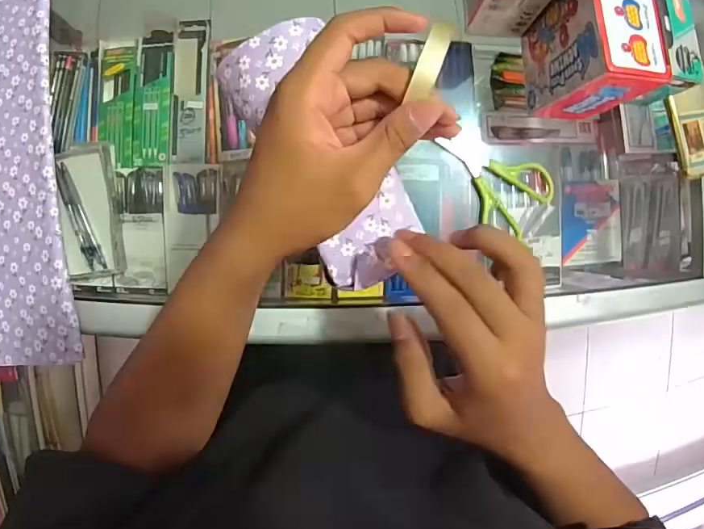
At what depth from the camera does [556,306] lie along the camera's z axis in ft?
1.279

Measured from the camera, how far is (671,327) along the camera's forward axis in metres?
1.541

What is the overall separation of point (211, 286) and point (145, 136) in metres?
0.362

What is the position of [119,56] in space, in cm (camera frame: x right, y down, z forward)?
(-29.3, -25.4, 53.4)

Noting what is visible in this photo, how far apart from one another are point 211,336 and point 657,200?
1.956 ft

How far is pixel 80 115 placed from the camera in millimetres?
544

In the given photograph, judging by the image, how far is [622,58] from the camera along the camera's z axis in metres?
0.252

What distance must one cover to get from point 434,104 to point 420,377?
152 mm

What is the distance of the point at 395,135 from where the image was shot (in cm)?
24.9

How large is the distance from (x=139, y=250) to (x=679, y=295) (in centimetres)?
58.3

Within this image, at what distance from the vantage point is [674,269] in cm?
60.9

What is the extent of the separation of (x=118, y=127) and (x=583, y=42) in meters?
0.518

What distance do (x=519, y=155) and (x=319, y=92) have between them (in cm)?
41.7

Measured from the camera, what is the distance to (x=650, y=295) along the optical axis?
1.300 ft

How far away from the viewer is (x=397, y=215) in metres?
0.306

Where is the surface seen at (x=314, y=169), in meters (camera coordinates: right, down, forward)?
(-0.018, -0.046, 0.239)

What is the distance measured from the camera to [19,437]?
117.2 centimetres

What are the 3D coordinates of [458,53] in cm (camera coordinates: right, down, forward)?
(13.5, -25.5, 56.1)
